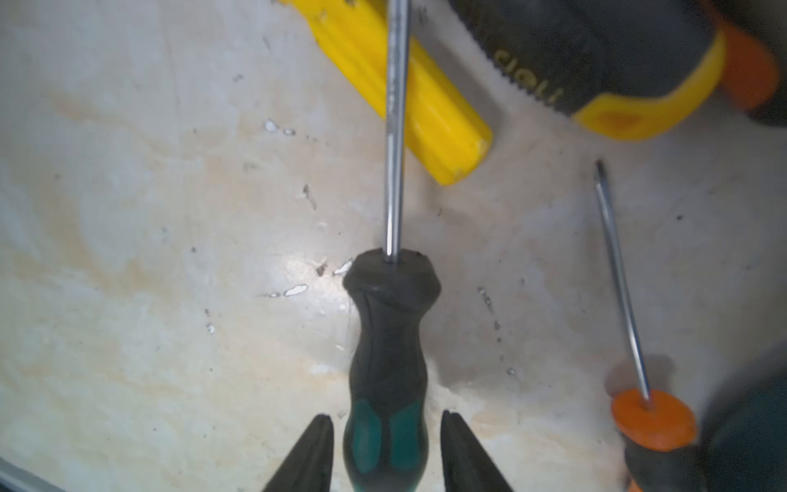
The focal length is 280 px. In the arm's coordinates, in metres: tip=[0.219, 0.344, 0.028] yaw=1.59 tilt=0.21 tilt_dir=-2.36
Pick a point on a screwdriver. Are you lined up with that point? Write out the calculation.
Screwdriver: pixel (654, 419)
Going straight down, the gripper lands at: (395, 385)
Offset right in the picture ≈ 0.083 m
Offset up in the picture ≈ 0.007 m (as if seen from straight overhead; perspective puts the point's pixel below the landing spot)
Picture right, in the arm's axes = (cos(yaw), sin(yaw)) = (cos(1.59), sin(1.59)) = (-0.019, 1.000)
Picture up, in the arm's axes = (-sin(yaw), cos(yaw)) = (-1.000, -0.019)
Move = offset right * picture right + offset up * picture up = 0.083 * (-0.019, 1.000) + 0.007 * (-1.000, -0.019) = (-0.009, 0.083) m
Target = tip + move = (0.219, 0.344) + (-0.009, 0.083) = (0.210, 0.427) m
Length of the move = sqrt((-0.009)^2 + 0.083^2) = 0.083 m
Lined up (within 0.02 m)? 0.083 >= 0.02, so no
